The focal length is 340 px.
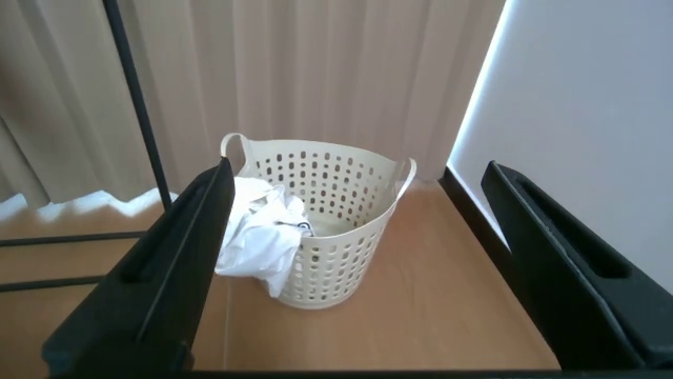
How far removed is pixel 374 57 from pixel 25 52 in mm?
928

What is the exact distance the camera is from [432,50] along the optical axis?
1.047 meters

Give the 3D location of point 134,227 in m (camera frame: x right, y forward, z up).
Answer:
(-0.642, 1.080, -0.119)

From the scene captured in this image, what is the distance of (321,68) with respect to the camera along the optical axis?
3.321 ft

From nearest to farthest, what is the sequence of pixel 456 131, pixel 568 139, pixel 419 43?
1. pixel 568 139
2. pixel 419 43
3. pixel 456 131

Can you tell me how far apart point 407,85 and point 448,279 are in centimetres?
62.7

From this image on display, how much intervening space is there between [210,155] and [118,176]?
293mm

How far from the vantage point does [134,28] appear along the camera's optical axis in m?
0.847

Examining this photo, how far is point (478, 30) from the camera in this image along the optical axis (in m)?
1.034

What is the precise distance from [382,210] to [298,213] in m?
0.270

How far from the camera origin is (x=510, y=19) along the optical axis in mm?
1006

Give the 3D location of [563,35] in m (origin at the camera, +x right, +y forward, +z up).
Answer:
(0.571, 0.832, 0.387)

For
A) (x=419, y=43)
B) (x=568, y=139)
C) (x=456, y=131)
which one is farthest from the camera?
(x=456, y=131)

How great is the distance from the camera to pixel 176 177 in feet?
3.719

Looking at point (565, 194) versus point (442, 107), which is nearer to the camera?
point (565, 194)

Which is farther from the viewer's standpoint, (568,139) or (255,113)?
(255,113)

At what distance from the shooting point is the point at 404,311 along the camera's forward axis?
92.4 cm

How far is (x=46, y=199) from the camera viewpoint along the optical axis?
1.067m

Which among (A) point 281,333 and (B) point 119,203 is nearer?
(A) point 281,333

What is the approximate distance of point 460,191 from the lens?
1.279 metres

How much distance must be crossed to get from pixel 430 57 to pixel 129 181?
1.059 meters

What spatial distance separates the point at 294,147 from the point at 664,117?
797 mm

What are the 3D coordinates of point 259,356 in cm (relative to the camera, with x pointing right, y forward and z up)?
(-17.7, 79.7, -39.1)
